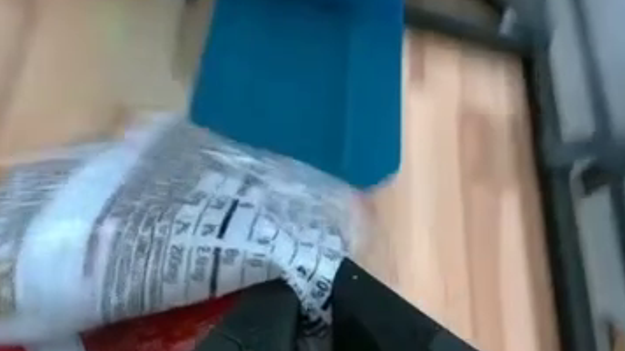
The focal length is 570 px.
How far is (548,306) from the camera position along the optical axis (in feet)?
1.35

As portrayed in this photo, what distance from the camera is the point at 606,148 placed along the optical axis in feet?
1.46

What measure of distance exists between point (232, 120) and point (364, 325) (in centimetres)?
30.8

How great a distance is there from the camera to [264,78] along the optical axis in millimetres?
402

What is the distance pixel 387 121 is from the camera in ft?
1.20

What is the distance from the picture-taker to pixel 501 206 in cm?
43.4

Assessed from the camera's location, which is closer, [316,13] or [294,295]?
[294,295]

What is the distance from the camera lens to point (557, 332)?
1.324ft

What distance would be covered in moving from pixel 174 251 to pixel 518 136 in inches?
16.64

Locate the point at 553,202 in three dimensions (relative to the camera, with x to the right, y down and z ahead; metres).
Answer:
(0.177, 0.020, 0.435)

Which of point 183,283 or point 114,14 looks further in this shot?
point 114,14

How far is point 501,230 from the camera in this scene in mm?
425

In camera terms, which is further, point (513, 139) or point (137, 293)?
point (513, 139)

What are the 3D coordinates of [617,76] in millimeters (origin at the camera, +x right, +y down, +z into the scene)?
(959, -314, 1882)

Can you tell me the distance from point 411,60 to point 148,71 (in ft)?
0.69

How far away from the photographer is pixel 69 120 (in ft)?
1.14

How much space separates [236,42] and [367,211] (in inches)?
5.95

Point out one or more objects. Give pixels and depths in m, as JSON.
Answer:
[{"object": "red-and-silver Maruchan noodle packet", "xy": [107, 265], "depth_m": 0.097}]
